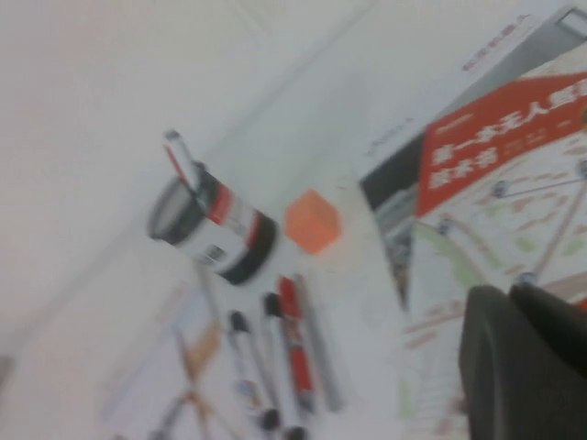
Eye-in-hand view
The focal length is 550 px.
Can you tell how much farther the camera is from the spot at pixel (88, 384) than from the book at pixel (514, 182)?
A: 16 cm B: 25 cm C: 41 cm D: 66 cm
C: 41 cm
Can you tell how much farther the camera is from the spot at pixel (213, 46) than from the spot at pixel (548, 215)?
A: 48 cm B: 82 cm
A: 48 cm
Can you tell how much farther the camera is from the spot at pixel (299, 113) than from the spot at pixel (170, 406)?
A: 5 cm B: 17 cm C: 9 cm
B: 17 cm
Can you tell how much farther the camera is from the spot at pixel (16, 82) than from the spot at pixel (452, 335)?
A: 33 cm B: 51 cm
B: 51 cm
